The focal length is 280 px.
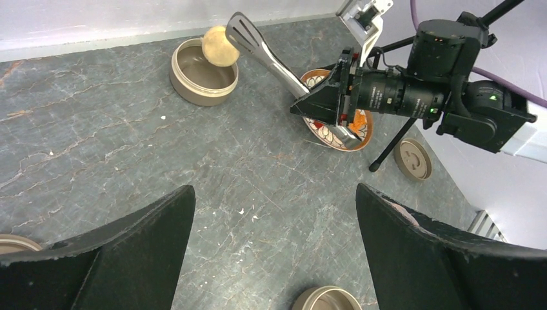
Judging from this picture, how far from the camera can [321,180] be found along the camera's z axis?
0.564 meters

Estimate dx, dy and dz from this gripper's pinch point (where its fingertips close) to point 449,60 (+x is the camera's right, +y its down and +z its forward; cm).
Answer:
(19.9, -12.8, 16.7)

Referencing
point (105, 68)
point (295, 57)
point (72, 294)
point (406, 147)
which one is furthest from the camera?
point (406, 147)

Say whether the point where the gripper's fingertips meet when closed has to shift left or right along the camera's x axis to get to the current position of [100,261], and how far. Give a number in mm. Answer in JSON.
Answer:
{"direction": "left", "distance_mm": 43}

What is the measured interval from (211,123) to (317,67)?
33.9cm

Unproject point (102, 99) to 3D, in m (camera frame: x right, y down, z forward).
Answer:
(-0.271, -0.087, 0.427)

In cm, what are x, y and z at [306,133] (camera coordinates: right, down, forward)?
(6.1, -4.8, 59.5)

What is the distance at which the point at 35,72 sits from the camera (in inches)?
15.69

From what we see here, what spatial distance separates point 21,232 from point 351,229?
0.506m

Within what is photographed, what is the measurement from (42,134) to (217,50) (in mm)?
272

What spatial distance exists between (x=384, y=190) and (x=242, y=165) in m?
0.343

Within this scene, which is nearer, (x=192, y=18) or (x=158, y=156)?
(x=158, y=156)

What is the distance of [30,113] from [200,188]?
24.9 centimetres

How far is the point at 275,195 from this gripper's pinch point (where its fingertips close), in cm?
35.7

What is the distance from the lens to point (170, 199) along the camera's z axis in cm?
11.7

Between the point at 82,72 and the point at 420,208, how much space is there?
0.739m

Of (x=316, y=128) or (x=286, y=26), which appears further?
(x=286, y=26)

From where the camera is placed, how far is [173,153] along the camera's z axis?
0.446 m

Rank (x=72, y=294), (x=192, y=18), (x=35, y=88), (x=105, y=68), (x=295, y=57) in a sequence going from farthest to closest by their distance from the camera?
(x=295, y=57) → (x=192, y=18) → (x=105, y=68) → (x=35, y=88) → (x=72, y=294)

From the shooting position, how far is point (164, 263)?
0.352 ft

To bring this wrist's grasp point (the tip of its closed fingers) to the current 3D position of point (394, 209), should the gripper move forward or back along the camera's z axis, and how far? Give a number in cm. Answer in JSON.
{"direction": "back", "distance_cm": 4.5}

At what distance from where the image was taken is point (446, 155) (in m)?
0.799

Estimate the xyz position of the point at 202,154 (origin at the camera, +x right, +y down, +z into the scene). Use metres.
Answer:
(-0.126, -0.002, 0.468)

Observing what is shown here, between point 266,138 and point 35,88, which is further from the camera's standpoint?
point 266,138

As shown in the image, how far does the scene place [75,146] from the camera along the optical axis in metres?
0.385

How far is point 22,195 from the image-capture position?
1.114 ft

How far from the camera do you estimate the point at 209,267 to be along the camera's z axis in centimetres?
40.6
